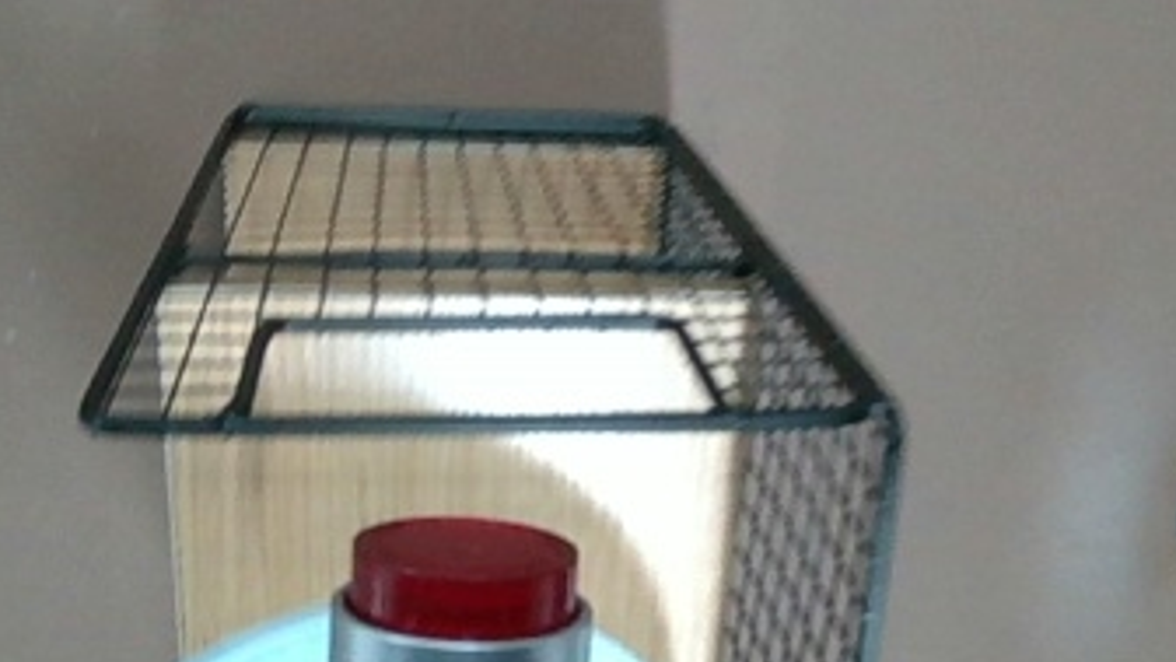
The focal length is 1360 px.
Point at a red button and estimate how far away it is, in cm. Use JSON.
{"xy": [460, 579], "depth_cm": 13.5}
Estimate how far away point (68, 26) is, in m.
0.459
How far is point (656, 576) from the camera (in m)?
0.378
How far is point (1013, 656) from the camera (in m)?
0.593
